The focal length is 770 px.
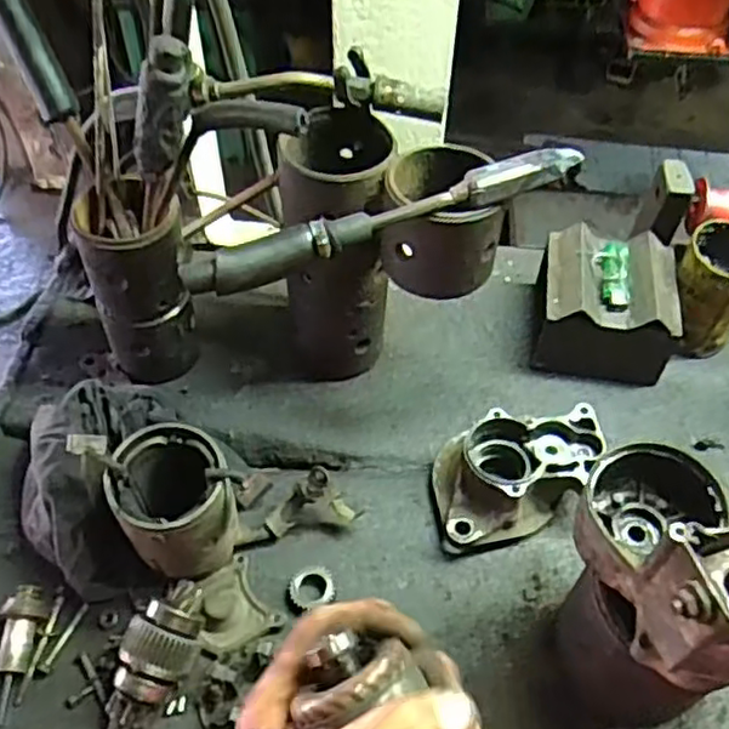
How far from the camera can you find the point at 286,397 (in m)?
0.725

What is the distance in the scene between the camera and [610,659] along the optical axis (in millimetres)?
482

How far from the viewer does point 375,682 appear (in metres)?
0.293

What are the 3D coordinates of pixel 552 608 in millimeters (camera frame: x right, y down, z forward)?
(147, 191, 596)

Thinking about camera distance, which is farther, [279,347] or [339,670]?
[279,347]

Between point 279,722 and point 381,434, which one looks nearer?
point 279,722

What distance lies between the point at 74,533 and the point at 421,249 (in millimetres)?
330

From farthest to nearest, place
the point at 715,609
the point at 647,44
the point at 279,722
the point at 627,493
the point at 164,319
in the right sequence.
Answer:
the point at 647,44
the point at 164,319
the point at 627,493
the point at 715,609
the point at 279,722

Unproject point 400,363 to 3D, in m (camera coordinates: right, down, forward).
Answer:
(0.036, -0.001, 0.749)

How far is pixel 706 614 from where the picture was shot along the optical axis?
14.74 inches

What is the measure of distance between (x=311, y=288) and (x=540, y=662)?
1.151ft

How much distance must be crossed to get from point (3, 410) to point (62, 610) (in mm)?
204

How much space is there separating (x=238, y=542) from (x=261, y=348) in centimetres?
22.7

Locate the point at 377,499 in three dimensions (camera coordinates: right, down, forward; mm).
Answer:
(12, 116, 661)

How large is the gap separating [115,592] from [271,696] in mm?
321

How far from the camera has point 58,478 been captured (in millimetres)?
586

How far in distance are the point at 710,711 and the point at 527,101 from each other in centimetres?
235.8

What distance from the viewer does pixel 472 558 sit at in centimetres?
63.1

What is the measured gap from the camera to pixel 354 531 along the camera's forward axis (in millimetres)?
642

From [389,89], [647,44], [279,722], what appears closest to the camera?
[279,722]

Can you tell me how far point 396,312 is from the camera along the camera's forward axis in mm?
796

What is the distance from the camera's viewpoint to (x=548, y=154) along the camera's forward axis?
0.535 meters

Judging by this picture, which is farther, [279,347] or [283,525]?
[279,347]
